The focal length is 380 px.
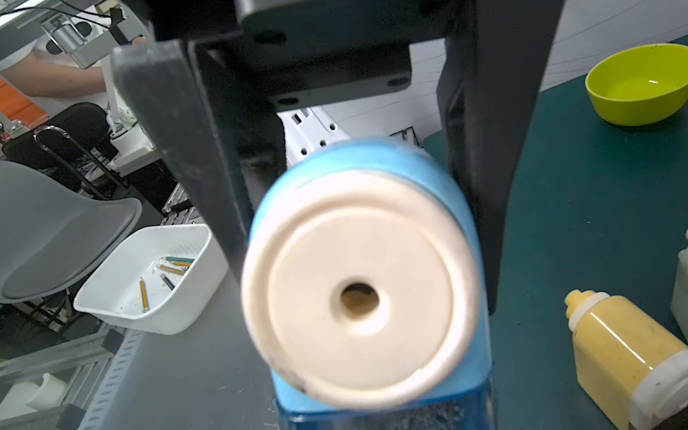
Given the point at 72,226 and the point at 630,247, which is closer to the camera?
the point at 630,247

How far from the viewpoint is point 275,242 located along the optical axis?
0.08 meters

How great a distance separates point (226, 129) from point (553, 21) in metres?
0.08

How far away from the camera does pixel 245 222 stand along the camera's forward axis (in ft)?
0.36

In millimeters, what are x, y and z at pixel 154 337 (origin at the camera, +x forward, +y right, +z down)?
(574, -281, 173)

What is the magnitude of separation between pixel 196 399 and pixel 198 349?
0.07 metres

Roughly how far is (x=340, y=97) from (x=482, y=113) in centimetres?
5.9

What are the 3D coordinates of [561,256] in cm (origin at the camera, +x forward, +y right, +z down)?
(37.5, 22.5, 4.0)

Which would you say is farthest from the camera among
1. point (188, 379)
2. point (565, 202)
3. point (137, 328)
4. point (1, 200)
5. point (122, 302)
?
point (1, 200)

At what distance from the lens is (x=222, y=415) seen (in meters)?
0.42

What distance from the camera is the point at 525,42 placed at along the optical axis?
85mm

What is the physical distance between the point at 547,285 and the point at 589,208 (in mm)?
107

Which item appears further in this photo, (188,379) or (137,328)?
(137,328)

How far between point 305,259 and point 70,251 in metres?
1.19

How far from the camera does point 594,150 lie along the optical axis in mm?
458

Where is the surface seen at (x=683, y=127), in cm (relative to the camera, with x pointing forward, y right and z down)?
(42.2, 39.7, -9.4)

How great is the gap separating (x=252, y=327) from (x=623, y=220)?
0.42m

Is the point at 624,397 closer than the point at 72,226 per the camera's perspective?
Yes

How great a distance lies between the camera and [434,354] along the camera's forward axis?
80 millimetres

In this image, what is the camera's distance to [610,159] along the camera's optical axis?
43.7 centimetres

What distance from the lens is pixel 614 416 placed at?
251 mm

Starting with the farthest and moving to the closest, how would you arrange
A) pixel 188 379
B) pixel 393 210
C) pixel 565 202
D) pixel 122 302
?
pixel 122 302 → pixel 188 379 → pixel 565 202 → pixel 393 210

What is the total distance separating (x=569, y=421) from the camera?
0.27 metres
